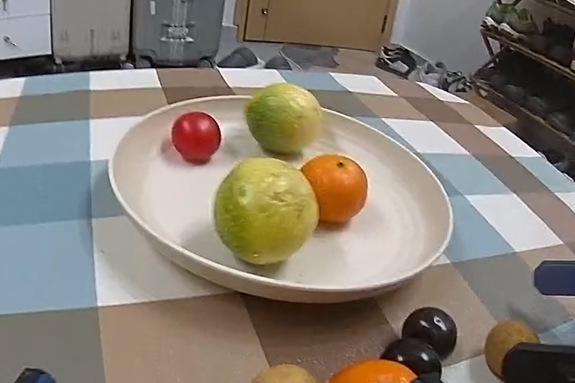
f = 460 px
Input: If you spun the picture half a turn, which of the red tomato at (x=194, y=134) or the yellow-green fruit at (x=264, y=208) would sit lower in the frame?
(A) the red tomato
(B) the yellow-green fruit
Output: A
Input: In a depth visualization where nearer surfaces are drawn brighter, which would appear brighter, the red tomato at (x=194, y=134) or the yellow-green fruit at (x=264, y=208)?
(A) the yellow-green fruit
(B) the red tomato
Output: A
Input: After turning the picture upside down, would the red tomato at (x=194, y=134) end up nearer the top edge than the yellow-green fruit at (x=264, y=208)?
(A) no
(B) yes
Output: A
